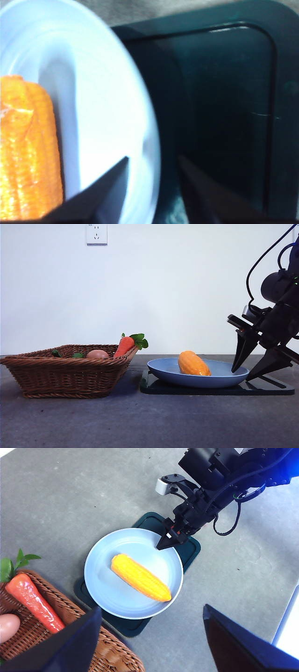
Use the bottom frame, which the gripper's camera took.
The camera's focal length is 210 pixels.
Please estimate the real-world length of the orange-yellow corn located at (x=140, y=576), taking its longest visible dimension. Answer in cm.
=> around 13.9 cm
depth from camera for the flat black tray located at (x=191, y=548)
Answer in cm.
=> around 50.1 cm
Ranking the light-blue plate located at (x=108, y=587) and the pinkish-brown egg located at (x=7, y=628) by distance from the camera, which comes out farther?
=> the light-blue plate
